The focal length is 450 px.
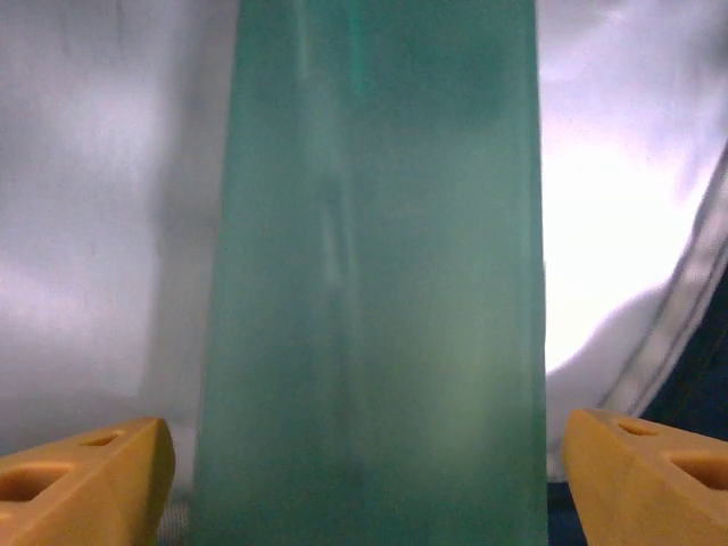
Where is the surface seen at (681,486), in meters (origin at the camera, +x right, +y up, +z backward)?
(0.045, -0.030, -0.061)

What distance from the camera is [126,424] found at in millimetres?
86

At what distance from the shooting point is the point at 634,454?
7.1 centimetres

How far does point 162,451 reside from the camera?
9.1 cm

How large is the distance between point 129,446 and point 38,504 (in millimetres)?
18

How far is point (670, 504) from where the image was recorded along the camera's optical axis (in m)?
0.063

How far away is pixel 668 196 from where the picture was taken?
17.5 cm

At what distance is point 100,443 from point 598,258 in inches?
6.73

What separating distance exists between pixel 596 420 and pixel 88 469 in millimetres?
88

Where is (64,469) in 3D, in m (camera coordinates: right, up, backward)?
(-0.048, -0.032, -0.071)

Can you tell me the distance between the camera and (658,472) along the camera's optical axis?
2.56 inches

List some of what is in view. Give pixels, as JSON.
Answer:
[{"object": "teal-green pencil case", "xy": [370, 284]}]

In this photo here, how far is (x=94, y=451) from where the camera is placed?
7.6 centimetres

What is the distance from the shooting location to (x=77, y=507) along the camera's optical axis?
66mm
